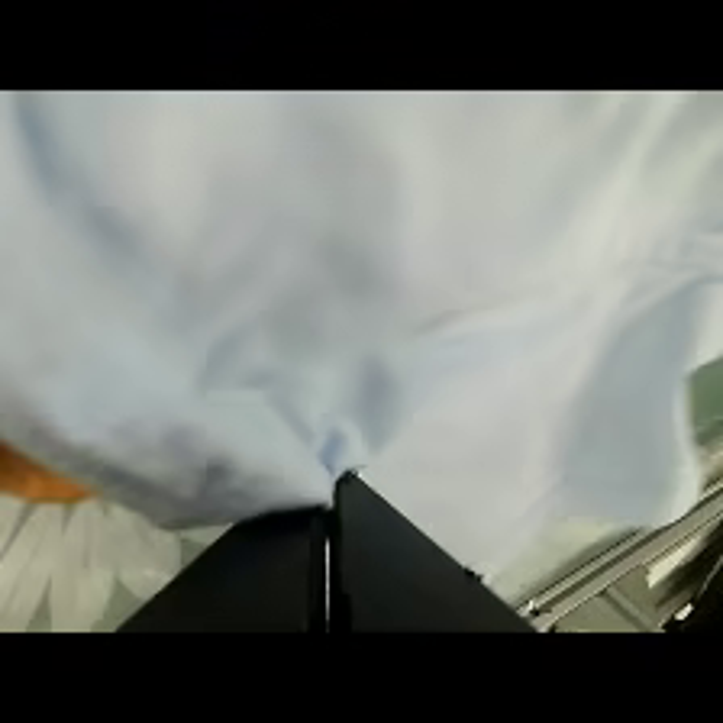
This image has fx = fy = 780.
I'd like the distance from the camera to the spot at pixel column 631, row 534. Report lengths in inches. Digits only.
16.1
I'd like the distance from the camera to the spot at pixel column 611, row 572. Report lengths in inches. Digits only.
15.8
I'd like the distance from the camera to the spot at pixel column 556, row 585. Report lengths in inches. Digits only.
15.1
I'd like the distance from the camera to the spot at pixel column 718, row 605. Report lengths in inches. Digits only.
22.1
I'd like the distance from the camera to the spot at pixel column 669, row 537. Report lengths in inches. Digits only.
17.0
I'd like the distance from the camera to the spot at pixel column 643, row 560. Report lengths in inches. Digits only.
16.3
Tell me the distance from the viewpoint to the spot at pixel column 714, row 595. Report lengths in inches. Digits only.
22.1
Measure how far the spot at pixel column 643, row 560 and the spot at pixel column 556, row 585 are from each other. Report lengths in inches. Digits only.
2.5
